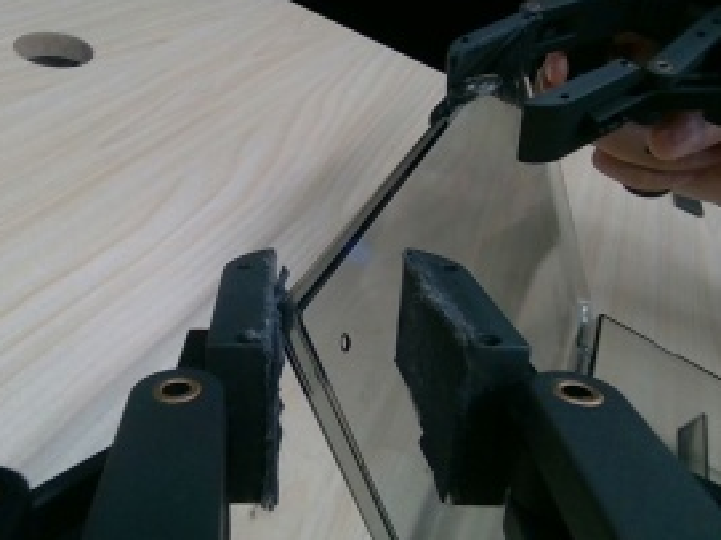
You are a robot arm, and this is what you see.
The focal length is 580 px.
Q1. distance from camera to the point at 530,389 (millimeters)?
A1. 74 millimeters.

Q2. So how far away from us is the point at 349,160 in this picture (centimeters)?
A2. 37.6 centimeters.

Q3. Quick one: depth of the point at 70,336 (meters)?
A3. 0.219 meters.

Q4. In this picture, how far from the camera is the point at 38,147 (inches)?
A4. 11.3 inches.

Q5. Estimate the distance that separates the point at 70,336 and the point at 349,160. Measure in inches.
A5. 8.4 inches.

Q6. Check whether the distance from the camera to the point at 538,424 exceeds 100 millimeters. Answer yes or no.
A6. No.

